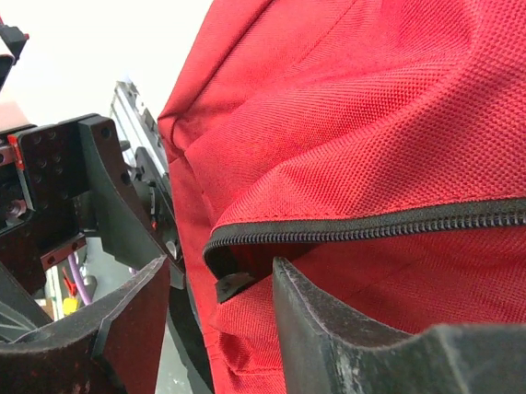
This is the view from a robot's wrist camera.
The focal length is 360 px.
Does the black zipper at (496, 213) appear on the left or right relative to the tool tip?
right
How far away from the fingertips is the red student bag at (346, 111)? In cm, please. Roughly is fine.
8 cm
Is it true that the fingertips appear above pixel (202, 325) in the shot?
yes
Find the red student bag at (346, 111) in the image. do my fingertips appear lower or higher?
lower
